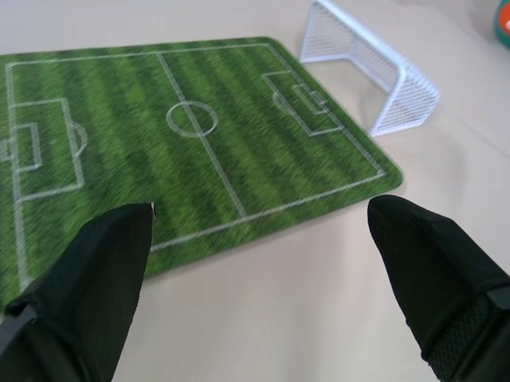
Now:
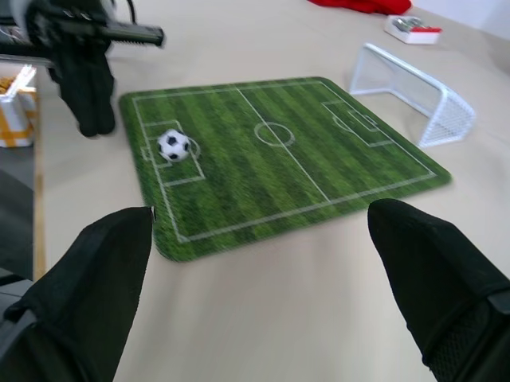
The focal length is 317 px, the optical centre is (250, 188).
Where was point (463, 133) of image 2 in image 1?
[425, 117]
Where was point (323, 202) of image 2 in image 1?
[236, 219]
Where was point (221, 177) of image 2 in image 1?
[105, 185]
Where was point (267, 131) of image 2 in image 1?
[183, 115]
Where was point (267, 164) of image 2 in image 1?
[173, 163]
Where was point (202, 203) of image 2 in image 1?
[69, 226]
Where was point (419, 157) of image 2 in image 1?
[368, 150]
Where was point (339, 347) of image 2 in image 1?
out of view
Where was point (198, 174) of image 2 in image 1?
[73, 181]
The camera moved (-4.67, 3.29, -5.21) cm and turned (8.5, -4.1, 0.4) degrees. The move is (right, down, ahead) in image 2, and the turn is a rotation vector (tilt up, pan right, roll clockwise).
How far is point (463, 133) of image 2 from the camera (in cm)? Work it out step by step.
Same point in image 1: (425, 117)
Lens distortion: small
Corrected for the turn = (425, 117) rotated by (-8.5, 4.1, -0.4) degrees = (451, 162)
Parallax in y = 162 - 133 = 29 px
Pixels from centre = 162 - 188 = -26 px
Depth = (focal length * move down - pixels from centre * move ahead) / parallax = (317 * 3.29 - (-26) * (-5.21)) / 29 = (1042.93 - 135.46) / 29 = 907.47 / 29 = 31.3 cm
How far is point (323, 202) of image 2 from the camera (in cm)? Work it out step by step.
Same point in image 1: (236, 219)
Lens distortion: small
Corrected for the turn = (236, 219) rotated by (-8.5, 4.1, -0.4) degrees = (259, 268)
Parallax in y = 268 - 202 = 66 px
Pixels from centre = 268 - 188 = 80 px
Depth = (focal length * move down - pixels from centre * move ahead) / parallax = (317 * 3.29 - 80 * (-5.21)) / 66 = (1042.93 - (-416.8)) / 66 = 1459.73 / 66 = 22.1 cm
